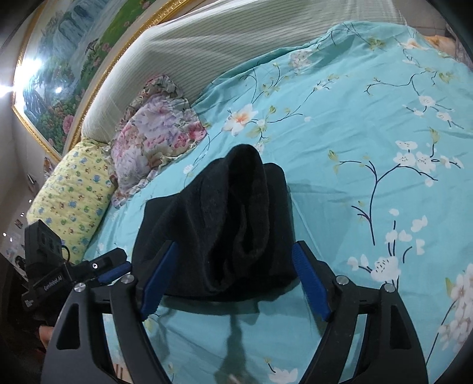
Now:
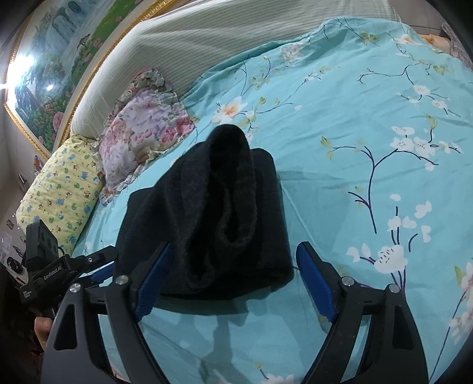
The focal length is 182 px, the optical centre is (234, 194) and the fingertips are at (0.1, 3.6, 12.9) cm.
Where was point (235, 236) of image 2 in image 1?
[250, 248]
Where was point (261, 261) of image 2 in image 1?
[272, 269]
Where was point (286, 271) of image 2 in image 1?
[293, 278]
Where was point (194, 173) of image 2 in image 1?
[214, 191]
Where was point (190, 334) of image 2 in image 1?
[205, 332]
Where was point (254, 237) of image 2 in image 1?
[267, 248]
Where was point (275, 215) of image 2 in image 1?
[285, 227]
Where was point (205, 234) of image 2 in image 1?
[224, 246]
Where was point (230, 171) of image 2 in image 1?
[245, 187]
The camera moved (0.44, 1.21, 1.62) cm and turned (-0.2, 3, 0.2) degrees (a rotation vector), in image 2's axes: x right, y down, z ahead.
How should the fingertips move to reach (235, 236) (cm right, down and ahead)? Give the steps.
Match in image 1: (250, 248)
Lens distortion: small
With the camera's turn undone = (250, 248) rotated by (0.2, -3, -0.2) degrees = (241, 247)
Parallax in y = 247 − 236 = 11 px
Pixels from centre = 247 − 194 = 53 px
Depth = (focal length × move down − pixels from centre × move ahead) / parallax = (182 × 1.21 − 53 × 1.62) / 11 = (220.22 − 85.86) / 11 = 134.36 / 11 = 12.2 cm
Right of the camera = (x − centre x) × depth / focal length = (235 − 234) × 12.2 / 182 = 0.1 cm
Down from the camera = (y − centre y) × depth / focal length = (236 − 194) × 12.2 / 182 = 2.8 cm
From the fingertips = (right, down, depth) − fingertips = (0.1, 2.8, 12.2) − (0.1, 3.6, 12.9) = (0.0, -0.8, -0.7) cm
Would closing now pinch that exact spot? yes
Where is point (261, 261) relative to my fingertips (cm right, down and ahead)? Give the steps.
Match in image 1: (272, 269)
Lens distortion: small
With the camera's turn undone = (272, 269) rotated by (0.2, -3, -0.2) degrees = (262, 267)
Parallax in y = 267 − 261 = 6 px, too small to triangulate
Depth ≈ 11.8 cm
Right of the camera ≈ 1.8 cm
Down from the camera ≈ 4.6 cm
From the fingertips = (right, down, depth) − fingertips = (1.8, 4.6, 11.8) − (0.1, 3.6, 12.9) = (1.7, 1.0, -1.1) cm
Would closing now pinch that exact spot? yes
